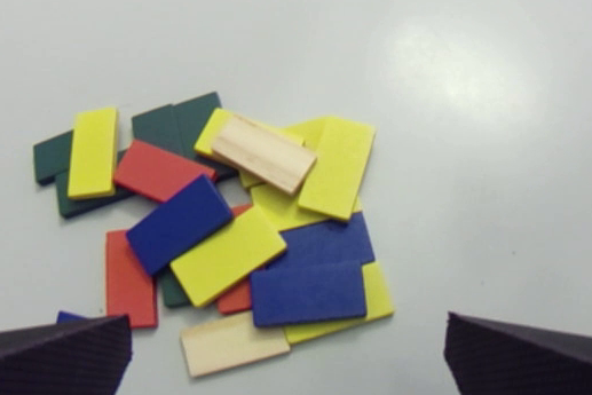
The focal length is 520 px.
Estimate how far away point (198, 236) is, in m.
0.199
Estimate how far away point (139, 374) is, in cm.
19.6
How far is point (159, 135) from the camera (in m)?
0.227
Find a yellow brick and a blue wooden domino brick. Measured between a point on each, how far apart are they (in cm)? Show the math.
Yellow brick: at (95, 124), depth: about 22.6 cm
Blue wooden domino brick: at (187, 218), depth: about 20.0 cm
Offset in the image plane: about 6.4 cm
Depth offset = 22.6 - 20.0 = 2.6 cm
Total distance = sqrt(offset in the image plane^2 + depth offset^2) = sqrt(6.4^2 + 2.6^2) = 6.9 cm
